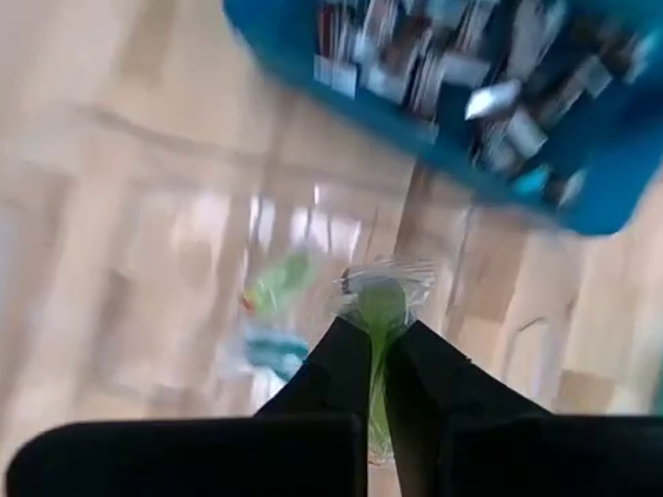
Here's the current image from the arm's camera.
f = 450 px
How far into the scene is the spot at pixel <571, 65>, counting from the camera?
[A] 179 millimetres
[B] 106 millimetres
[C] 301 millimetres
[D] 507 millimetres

C

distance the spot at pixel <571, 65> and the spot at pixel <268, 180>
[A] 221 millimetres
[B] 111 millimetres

A

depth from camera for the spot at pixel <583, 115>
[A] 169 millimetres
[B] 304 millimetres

B

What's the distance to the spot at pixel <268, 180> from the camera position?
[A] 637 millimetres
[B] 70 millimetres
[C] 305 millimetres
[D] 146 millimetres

C

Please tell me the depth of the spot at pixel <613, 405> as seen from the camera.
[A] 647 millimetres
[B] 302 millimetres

B

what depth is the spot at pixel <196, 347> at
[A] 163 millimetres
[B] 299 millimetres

B

